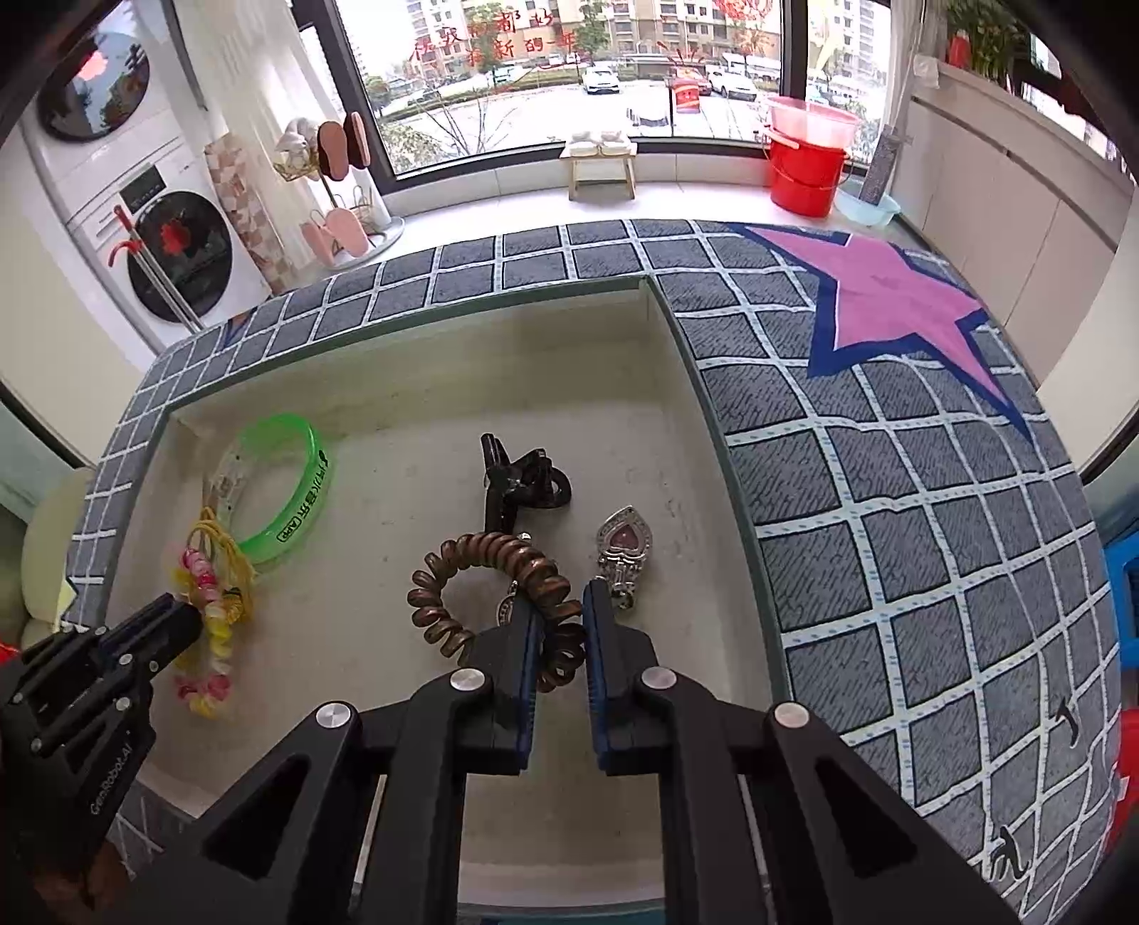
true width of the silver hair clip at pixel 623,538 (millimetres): 16
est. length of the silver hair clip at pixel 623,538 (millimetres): 33
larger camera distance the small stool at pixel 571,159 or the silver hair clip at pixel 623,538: small stool
